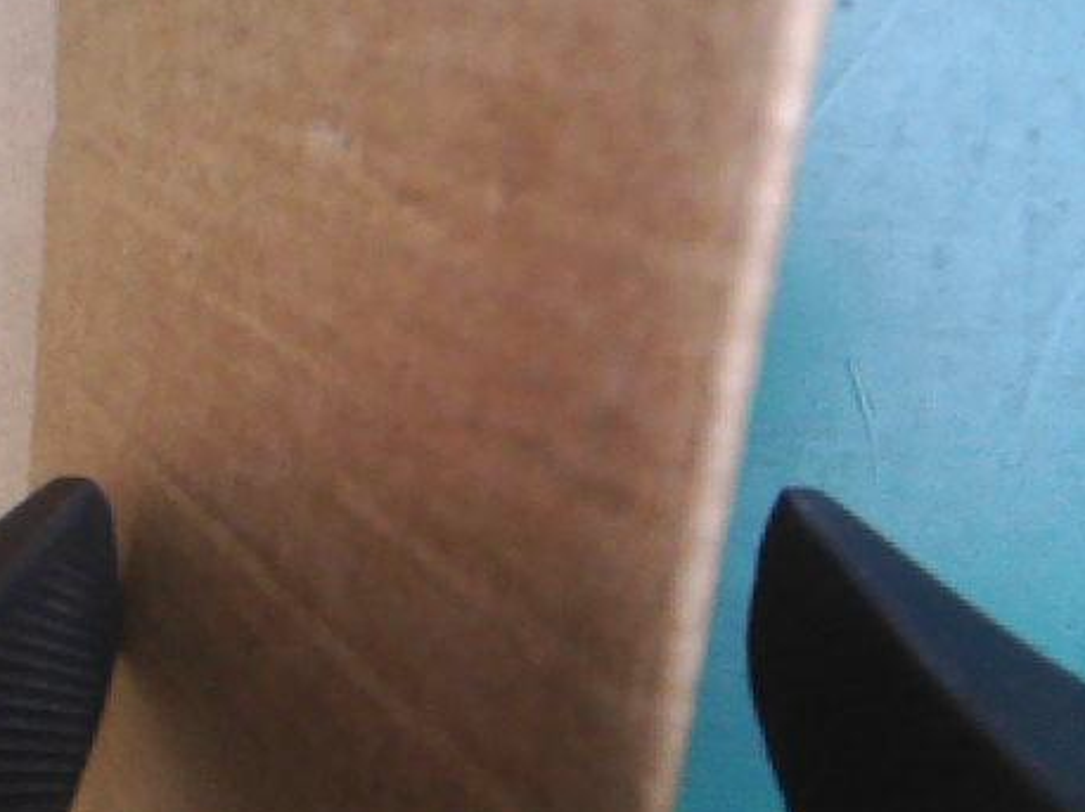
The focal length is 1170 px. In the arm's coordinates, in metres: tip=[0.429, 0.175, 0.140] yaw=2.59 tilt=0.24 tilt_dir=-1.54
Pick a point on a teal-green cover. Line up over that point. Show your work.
Teal-green cover: pixel (1019, 100)
Where the gripper would land: (436, 567)
Gap right in the image ≈ 0.072 m
Gap up in the image ≈ 0.049 m
Image right, in the arm's axes = (cos(yaw), sin(yaw)) = (cos(2.59), sin(2.59)) = (-0.852, 0.524)
Image up, in the arm's axes = (-sin(yaw), cos(yaw)) = (-0.524, -0.852)
Move = gap right × image right + gap up × image up = 0.072 × (-0.852, 0.524) + 0.049 × (-0.524, -0.852) = (-0.087, -0.004) m
Goal = tip + move = (0.429, 0.175) + (-0.087, -0.004) = (0.342, 0.171) m
Distance to move = √((-0.087)² + (-0.004)²) = 0.087 m
Already lined up (within 0.02 m)? 0.087 ≥ 0.02, so no
